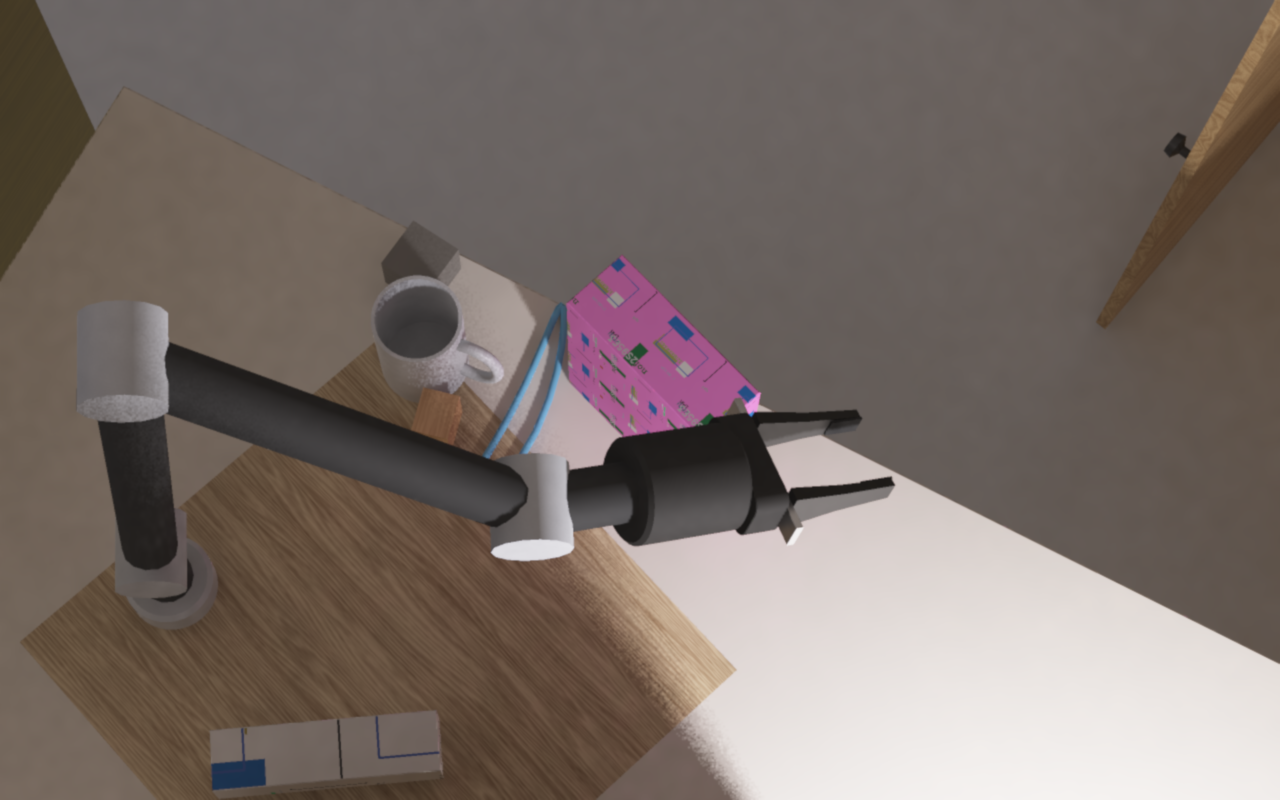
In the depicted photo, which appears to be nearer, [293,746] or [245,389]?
[245,389]

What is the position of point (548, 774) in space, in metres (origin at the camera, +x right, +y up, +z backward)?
(-0.072, -0.293, -2.037)

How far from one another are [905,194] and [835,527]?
1091 mm

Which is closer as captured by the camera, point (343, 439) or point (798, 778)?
point (343, 439)

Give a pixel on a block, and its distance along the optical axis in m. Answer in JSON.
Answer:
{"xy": [421, 257], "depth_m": 2.117}

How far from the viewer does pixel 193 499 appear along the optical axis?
209.9 centimetres

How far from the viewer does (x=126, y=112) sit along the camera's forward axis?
220.0 centimetres

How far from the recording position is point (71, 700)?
204.8 centimetres

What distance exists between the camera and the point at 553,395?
2.126 meters

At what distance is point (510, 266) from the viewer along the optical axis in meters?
3.086

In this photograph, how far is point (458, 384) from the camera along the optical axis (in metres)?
2.124

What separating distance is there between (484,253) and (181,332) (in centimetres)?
97.5

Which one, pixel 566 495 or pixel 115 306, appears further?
pixel 566 495

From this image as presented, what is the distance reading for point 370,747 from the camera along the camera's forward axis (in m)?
2.003

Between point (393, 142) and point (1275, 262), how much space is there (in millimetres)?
1066

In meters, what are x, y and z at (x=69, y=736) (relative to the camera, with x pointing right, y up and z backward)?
(-0.448, -0.264, -2.040)

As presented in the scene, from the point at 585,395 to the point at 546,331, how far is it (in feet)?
0.214

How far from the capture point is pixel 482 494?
1665mm
